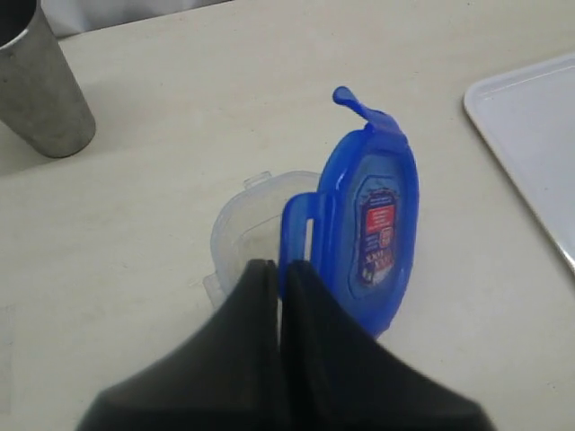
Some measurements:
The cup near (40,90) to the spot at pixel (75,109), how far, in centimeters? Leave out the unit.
4.9
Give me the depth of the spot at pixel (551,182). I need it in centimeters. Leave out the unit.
41.0
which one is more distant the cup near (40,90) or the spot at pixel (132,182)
spot at pixel (132,182)
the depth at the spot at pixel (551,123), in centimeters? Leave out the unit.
44.1
